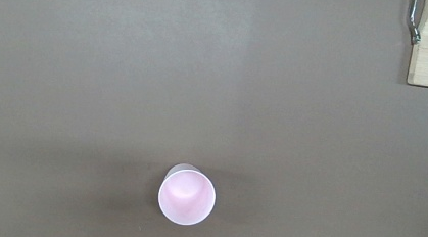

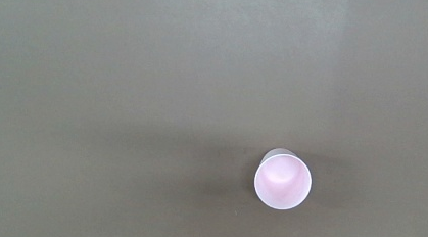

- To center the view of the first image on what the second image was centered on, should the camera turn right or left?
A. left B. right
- A. left
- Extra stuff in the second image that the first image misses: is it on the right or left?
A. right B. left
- B. left
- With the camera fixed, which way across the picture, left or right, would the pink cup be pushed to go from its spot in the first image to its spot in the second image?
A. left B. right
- B. right
